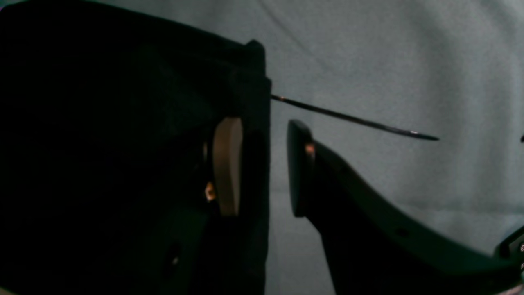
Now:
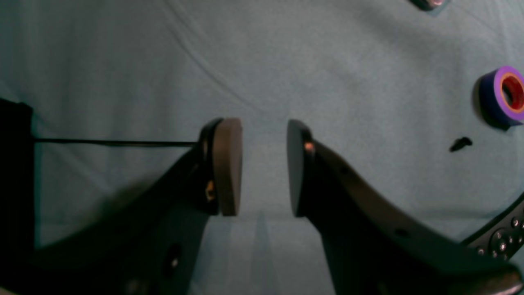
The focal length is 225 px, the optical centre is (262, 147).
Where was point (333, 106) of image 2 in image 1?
[410, 71]
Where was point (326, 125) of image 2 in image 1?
[399, 93]
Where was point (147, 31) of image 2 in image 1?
out of view
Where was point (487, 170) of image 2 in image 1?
out of view
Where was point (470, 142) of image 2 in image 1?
out of view
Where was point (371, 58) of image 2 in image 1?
[465, 16]
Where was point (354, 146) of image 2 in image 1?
[427, 122]
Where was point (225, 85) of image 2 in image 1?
[286, 26]
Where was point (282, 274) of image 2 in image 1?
[324, 253]
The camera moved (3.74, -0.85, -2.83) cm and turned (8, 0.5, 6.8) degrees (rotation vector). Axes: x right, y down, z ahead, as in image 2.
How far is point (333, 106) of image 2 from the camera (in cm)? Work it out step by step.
In image 1: (410, 71)
Lens distortion: small
Corrected for the turn = (410, 71) rotated by (-8, -0.5, -6.8) degrees = (394, 89)
Shift in x = 394 - 333 = 61 px
Pixels from centre = 394 - 262 = 132 px
Depth = (focal length * move right - pixels from centre * move ahead) / shift = (225 * 3.74 - 132 * (-2.83)) / 61 = (841.5 - (-373.56)) / 61 = 1215.06 / 61 = 19.9 cm
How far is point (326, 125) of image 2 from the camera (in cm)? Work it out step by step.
In image 1: (399, 93)
Lens distortion: small
Corrected for the turn = (399, 93) rotated by (-8, -0.5, -6.8) degrees = (387, 110)
Shift in x = 387 - 326 = 61 px
Pixels from centre = 387 - 262 = 125 px
Depth = (focal length * move right - pixels from centre * move ahead) / shift = (225 * 3.74 - 125 * (-2.83)) / 61 = (841.5 - (-353.75)) / 61 = 1195.25 / 61 = 19.6 cm
